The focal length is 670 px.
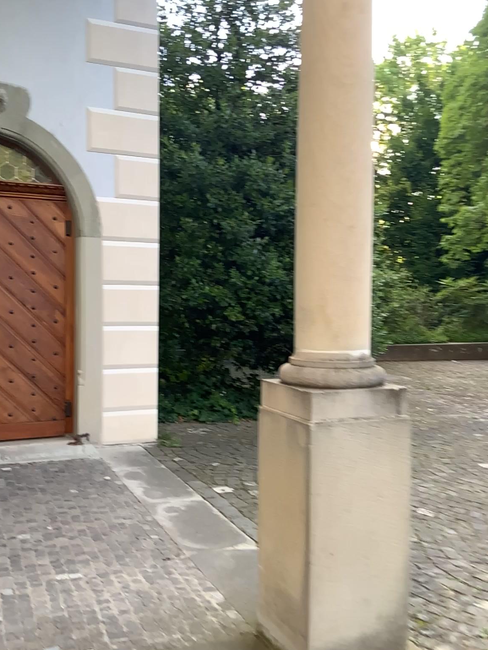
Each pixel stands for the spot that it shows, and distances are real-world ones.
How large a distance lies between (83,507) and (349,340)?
2.46m

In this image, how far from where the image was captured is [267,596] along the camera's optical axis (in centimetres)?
289

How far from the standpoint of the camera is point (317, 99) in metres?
2.41

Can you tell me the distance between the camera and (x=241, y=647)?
8.36 feet

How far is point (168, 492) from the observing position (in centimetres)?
454

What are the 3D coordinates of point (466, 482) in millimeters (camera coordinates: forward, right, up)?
(4857, 1594, -1129)

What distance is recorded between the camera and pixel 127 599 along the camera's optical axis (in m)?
2.93

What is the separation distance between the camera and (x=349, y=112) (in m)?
2.31

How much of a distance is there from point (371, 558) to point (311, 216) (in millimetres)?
1187

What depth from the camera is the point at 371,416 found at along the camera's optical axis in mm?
2280

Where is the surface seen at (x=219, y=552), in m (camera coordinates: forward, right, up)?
(3.53, -0.13, -1.19)

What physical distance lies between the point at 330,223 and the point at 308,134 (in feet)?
1.18

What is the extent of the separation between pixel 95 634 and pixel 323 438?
1214 mm

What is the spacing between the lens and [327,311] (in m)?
2.37

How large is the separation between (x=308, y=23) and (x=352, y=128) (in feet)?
1.58

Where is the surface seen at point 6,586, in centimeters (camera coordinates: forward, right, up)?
(300, -105, -117)

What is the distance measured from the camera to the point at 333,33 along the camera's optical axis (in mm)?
2366

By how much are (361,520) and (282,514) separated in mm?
366
